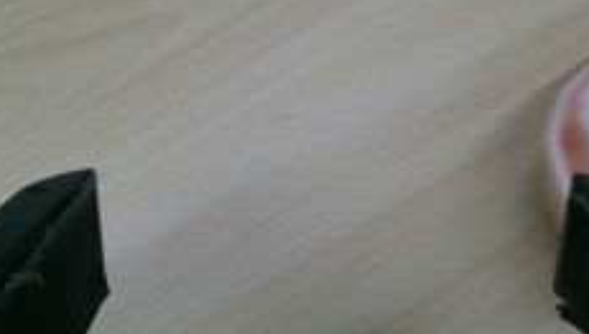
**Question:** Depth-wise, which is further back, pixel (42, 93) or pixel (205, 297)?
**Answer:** pixel (42, 93)

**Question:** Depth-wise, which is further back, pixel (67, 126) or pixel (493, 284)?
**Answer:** pixel (67, 126)

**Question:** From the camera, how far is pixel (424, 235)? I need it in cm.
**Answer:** 17.0

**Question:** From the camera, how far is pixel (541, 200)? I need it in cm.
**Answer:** 17.5

